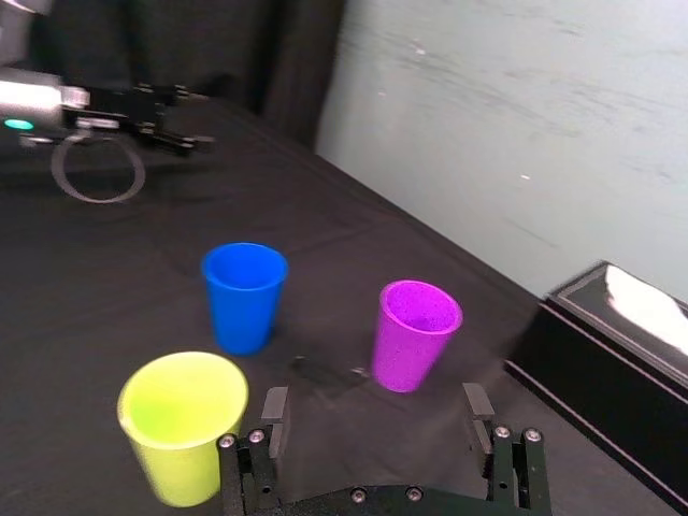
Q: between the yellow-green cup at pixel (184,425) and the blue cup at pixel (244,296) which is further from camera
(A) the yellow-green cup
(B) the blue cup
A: B
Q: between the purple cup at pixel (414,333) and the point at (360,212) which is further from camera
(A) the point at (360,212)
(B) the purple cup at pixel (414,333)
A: A
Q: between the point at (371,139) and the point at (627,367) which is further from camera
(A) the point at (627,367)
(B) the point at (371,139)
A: B
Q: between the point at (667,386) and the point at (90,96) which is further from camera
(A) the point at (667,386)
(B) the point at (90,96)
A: B
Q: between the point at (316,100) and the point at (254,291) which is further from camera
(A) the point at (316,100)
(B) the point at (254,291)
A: A
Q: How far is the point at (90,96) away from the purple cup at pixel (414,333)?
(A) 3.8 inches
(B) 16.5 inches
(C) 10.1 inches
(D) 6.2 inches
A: B
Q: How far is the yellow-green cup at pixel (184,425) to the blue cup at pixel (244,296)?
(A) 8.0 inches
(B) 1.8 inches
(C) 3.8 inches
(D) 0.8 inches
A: C
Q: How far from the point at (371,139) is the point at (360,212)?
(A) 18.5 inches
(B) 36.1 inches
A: A
